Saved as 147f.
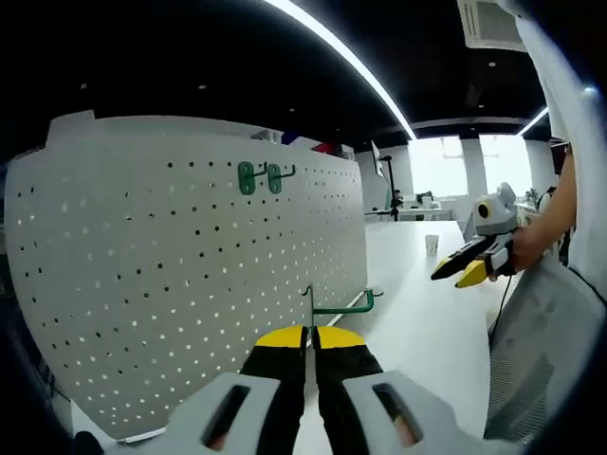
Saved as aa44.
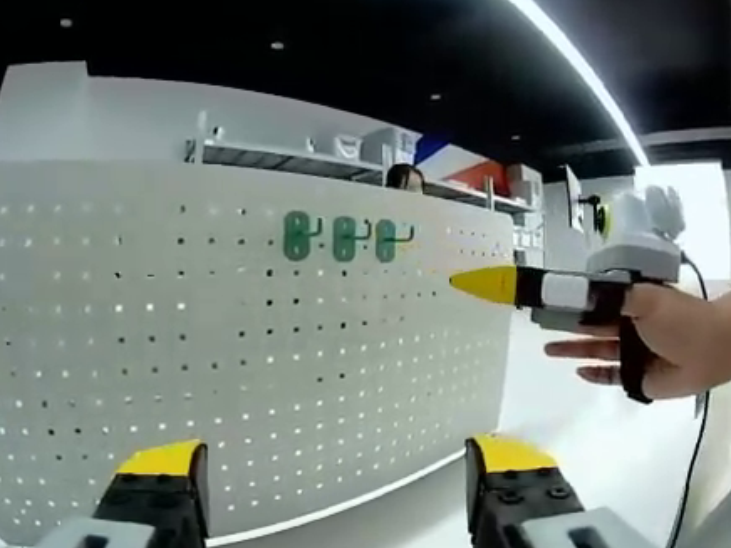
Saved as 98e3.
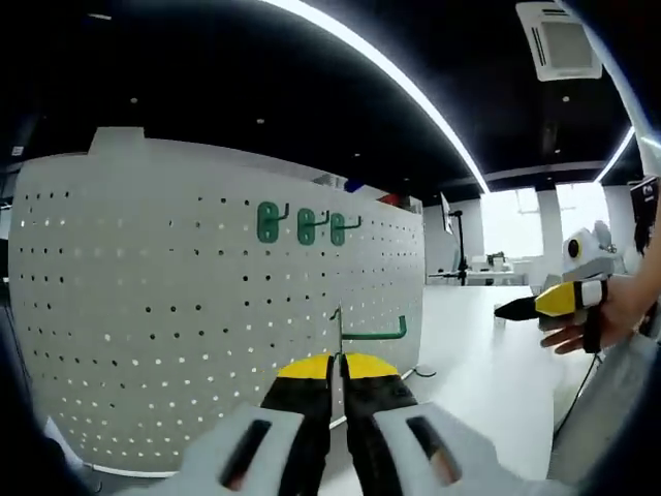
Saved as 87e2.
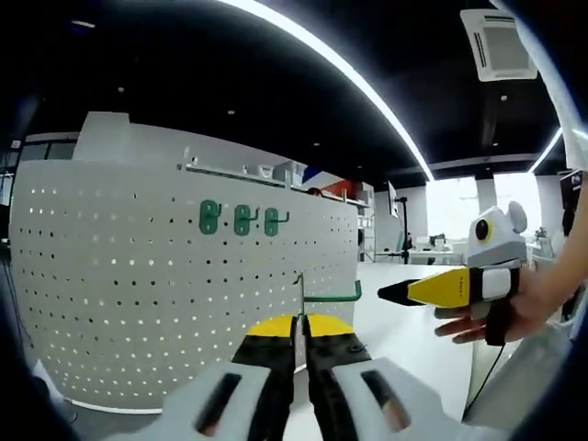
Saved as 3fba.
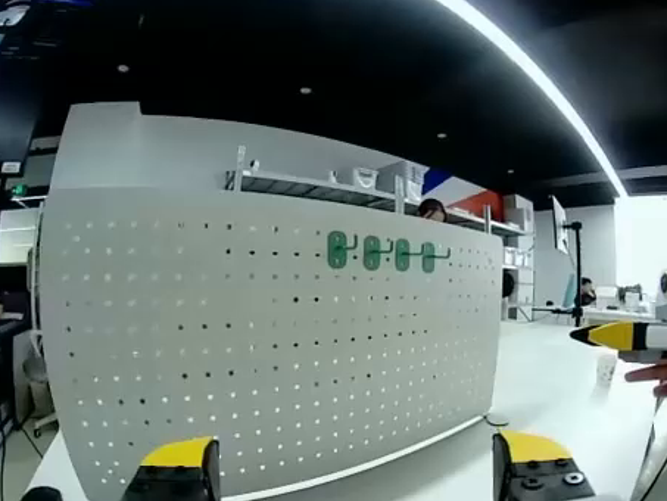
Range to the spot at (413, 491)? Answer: 30.9 cm
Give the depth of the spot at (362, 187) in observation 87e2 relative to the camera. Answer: 504.8 cm
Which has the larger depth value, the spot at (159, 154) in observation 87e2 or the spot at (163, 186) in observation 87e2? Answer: the spot at (159, 154) in observation 87e2
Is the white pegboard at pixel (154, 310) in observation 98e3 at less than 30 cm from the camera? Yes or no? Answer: yes
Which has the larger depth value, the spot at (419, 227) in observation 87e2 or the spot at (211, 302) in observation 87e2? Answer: the spot at (419, 227) in observation 87e2
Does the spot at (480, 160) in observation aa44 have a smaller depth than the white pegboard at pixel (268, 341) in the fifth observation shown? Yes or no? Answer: no
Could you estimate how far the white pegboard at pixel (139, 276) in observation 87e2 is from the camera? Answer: 16.7 cm
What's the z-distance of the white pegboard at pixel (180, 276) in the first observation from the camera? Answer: 18.3 cm
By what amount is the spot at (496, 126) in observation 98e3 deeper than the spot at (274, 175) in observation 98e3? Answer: 200.8 cm
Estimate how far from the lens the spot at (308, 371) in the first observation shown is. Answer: 28.1 cm
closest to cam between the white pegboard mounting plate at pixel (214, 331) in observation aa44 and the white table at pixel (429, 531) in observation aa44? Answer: the white pegboard mounting plate
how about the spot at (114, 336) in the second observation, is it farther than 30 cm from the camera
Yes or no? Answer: no
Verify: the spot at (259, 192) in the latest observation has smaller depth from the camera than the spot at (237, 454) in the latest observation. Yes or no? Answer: no
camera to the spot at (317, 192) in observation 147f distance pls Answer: 37.2 cm
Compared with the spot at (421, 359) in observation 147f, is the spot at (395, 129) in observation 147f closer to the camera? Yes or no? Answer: no
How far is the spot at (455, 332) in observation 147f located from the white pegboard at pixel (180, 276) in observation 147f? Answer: 47.6 cm
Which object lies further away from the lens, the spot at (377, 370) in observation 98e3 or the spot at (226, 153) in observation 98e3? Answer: the spot at (226, 153) in observation 98e3
